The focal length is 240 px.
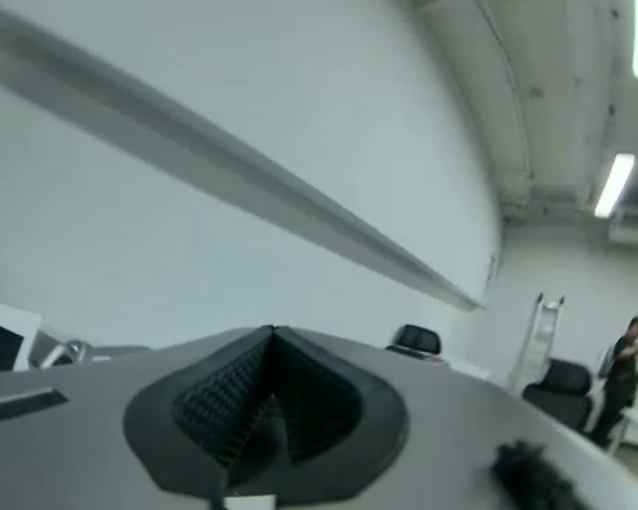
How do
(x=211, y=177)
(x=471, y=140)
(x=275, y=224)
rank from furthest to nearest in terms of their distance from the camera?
(x=471, y=140)
(x=275, y=224)
(x=211, y=177)

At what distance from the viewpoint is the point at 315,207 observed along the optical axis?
93.4cm

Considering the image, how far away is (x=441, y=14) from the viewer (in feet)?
3.413

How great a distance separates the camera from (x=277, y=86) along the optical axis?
61.0cm

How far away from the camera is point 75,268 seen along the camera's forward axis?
1.486 ft

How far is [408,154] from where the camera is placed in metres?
1.196

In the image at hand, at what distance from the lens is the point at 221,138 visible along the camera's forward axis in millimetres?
539

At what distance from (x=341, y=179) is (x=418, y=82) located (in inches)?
41.35

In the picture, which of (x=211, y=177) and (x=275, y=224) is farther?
(x=275, y=224)

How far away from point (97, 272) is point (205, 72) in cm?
64.3

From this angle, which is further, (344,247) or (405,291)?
(405,291)

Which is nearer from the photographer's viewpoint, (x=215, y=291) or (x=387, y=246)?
(x=215, y=291)

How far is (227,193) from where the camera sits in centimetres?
72.7

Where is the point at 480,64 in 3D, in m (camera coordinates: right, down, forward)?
(1.358, -1.395, 1.338)

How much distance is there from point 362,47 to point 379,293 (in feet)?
4.396

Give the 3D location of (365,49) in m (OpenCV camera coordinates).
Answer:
(0.257, -0.944, 0.857)

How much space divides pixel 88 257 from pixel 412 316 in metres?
2.021

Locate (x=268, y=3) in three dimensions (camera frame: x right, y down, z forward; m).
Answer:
(-0.139, -0.834, 0.507)

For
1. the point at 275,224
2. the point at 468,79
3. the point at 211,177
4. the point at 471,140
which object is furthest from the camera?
the point at 471,140

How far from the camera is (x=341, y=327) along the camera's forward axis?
1.274m

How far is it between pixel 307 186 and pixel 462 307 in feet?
10.175

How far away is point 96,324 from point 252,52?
3.132 feet

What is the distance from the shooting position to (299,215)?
95.2cm
